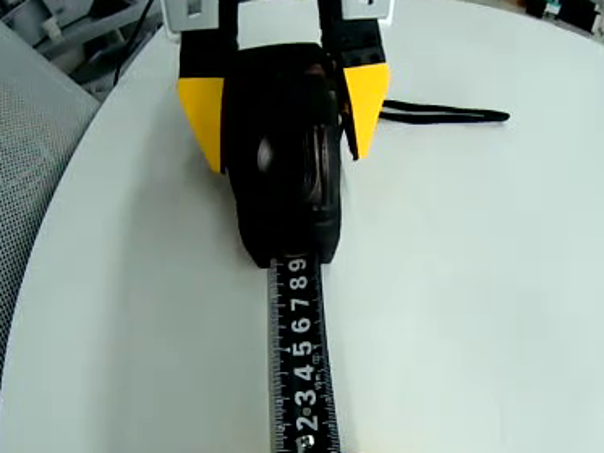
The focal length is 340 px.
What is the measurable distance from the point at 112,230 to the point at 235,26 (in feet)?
0.451

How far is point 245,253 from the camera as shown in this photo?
169mm

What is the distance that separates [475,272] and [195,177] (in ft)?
0.555

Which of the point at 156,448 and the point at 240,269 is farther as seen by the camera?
the point at 240,269

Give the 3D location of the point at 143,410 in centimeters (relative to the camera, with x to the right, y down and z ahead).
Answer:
(-7.3, 7.8, 12.5)

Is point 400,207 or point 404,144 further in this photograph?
point 404,144

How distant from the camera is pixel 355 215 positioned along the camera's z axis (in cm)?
17.7

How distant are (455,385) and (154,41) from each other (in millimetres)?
513

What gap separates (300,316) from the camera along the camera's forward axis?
13.5 cm

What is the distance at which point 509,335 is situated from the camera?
0.131 meters

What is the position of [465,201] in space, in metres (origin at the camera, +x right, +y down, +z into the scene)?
(0.092, -0.018, 0.179)

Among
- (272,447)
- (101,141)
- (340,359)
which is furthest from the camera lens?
(101,141)

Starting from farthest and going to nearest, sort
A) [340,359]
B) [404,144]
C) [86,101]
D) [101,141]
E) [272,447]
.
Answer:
1. [86,101]
2. [101,141]
3. [404,144]
4. [340,359]
5. [272,447]

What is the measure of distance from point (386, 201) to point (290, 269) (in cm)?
6.9

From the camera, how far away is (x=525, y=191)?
7.18 inches

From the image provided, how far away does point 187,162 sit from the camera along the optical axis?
0.712 feet

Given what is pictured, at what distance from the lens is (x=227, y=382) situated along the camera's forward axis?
131mm

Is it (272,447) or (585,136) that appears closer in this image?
(272,447)

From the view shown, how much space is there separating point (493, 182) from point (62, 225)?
28.6cm

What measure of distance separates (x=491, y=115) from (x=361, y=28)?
0.139 m

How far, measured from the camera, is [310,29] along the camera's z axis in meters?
0.344

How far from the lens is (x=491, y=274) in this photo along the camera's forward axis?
0.150 meters

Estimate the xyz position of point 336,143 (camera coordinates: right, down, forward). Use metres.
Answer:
(0.012, -0.032, 0.126)
